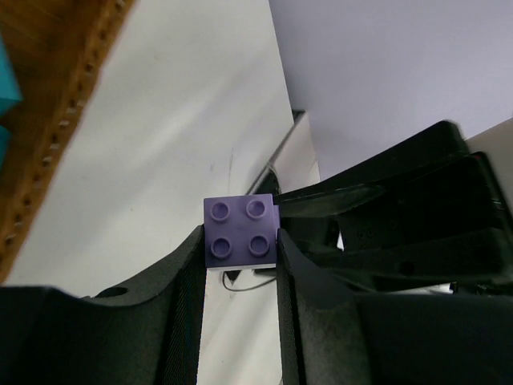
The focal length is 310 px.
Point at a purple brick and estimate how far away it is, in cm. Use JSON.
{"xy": [240, 224], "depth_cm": 13.1}
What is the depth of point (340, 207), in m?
0.205
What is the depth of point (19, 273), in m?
0.241
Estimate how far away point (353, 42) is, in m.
0.542
